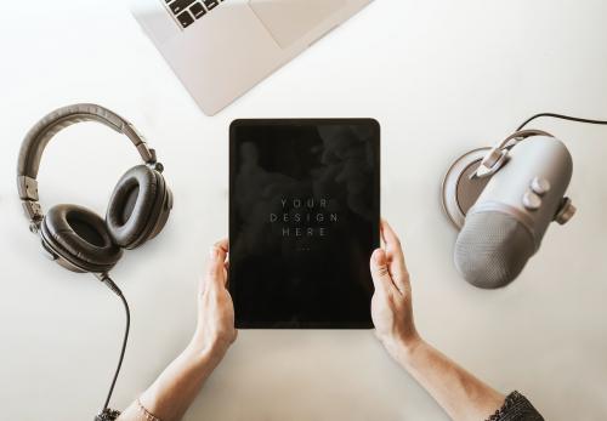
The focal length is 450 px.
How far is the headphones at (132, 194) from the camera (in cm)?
62.9
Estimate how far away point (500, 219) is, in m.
0.486
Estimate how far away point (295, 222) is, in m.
0.663
